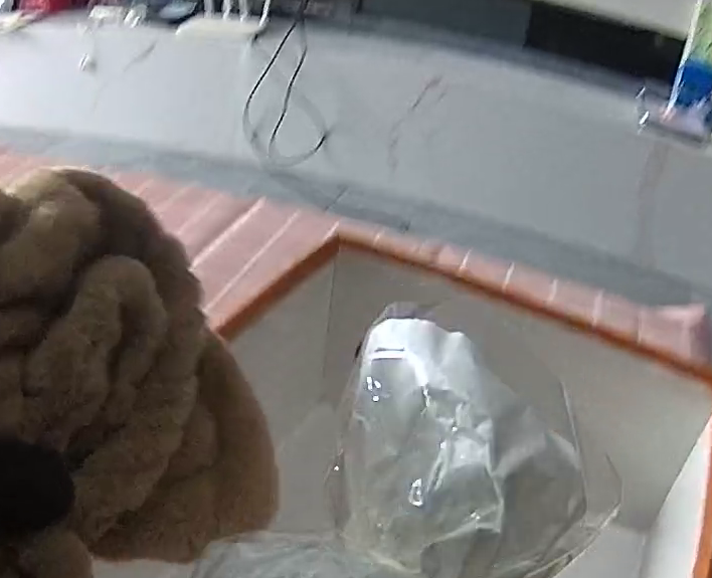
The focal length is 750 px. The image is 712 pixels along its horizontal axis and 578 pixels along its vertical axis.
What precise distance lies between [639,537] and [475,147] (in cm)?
129.5

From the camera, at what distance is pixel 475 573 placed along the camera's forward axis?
12.6cm

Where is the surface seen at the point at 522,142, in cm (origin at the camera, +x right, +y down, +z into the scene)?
(34.5, -31.7, 154.8)

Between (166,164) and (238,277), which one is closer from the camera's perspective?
(238,277)

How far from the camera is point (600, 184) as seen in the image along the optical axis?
1.529 m

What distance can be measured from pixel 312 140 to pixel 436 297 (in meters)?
1.384

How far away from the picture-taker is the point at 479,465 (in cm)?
13.0

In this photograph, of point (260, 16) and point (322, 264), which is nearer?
point (322, 264)

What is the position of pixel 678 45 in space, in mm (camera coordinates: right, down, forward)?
(730, -593, 1574)

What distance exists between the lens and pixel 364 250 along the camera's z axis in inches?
15.21

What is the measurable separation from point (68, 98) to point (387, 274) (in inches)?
68.86

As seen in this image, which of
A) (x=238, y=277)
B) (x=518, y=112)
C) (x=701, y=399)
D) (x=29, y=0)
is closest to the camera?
(x=701, y=399)

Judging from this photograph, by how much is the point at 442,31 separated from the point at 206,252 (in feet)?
4.398

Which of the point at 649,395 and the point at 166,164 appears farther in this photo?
the point at 166,164

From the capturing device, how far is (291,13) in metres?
1.793

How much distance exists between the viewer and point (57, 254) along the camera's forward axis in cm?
15.5

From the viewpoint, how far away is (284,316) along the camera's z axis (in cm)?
36.3

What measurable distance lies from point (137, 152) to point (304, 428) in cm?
156.4

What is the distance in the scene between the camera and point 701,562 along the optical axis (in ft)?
0.768

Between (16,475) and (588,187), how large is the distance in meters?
1.536

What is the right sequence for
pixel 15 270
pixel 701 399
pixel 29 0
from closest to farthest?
pixel 15 270 < pixel 701 399 < pixel 29 0

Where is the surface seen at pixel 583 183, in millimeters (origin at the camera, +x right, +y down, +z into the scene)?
(476, -236, 1541)

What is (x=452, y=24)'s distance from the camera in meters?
1.739
